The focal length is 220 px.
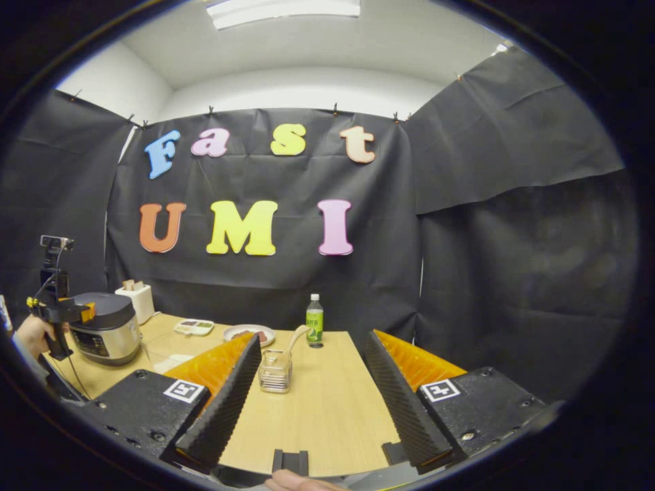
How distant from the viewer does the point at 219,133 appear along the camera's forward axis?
1.028 meters

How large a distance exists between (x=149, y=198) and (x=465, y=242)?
160.9cm

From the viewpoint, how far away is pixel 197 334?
68.4cm

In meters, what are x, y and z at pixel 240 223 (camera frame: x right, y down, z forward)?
(-0.434, -0.128, 1.027)

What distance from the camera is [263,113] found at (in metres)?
1.073

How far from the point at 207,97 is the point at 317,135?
92.1 centimetres

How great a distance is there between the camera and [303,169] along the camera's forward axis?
1.099 m

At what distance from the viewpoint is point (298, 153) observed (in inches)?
42.98

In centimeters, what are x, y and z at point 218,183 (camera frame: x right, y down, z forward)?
(-57.3, -37.9, 101.6)

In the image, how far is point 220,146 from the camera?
3.368 feet

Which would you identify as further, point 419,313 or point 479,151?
point 419,313

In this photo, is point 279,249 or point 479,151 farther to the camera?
point 279,249

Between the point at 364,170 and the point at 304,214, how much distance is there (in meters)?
0.428

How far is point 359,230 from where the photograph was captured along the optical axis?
3.483 feet

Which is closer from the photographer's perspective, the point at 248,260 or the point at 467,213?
the point at 467,213

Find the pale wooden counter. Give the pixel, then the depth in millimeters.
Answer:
(324, 408), 365 millimeters

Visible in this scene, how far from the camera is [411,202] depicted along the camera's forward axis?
1070mm

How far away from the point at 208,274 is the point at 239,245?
0.233 meters
